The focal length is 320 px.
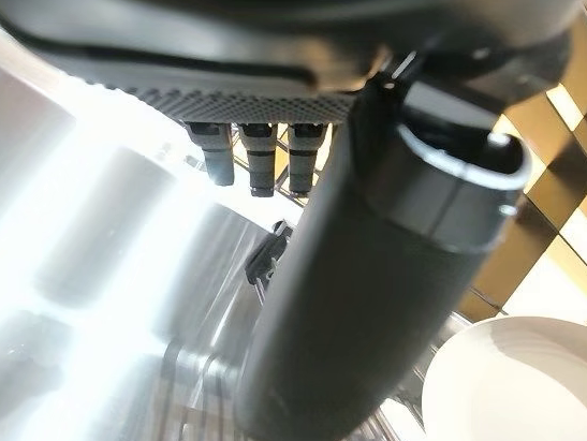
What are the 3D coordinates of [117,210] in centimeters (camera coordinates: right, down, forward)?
(-19.2, -1.1, 36.2)

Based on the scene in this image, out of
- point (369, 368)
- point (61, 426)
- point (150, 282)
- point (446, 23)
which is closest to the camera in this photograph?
point (446, 23)

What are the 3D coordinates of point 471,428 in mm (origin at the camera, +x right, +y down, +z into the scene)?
(165, 193, 303)

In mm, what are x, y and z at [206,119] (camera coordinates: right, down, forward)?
(-21, -24, 79)

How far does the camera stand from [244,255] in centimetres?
41.1

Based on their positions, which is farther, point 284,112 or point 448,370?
point 448,370

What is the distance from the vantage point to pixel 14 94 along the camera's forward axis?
0.306 meters

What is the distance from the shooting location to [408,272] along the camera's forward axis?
54 mm

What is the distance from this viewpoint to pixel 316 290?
64mm

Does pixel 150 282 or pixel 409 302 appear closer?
pixel 409 302

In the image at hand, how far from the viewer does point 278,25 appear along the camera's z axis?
0.145 ft

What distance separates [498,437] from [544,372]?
78 millimetres

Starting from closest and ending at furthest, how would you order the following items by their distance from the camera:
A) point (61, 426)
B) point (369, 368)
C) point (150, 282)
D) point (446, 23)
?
point (446, 23) → point (369, 368) → point (61, 426) → point (150, 282)

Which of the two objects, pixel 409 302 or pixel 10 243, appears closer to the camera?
pixel 409 302

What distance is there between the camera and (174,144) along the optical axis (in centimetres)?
35.5

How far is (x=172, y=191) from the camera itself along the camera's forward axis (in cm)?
36.7

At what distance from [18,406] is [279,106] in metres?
0.361

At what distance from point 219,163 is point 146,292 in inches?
12.84

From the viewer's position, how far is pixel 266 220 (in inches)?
16.13

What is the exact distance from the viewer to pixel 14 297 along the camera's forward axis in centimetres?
35.8

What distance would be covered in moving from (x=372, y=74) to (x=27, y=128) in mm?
381

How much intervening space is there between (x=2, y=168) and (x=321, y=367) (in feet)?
1.305

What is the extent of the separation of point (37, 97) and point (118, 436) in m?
0.324
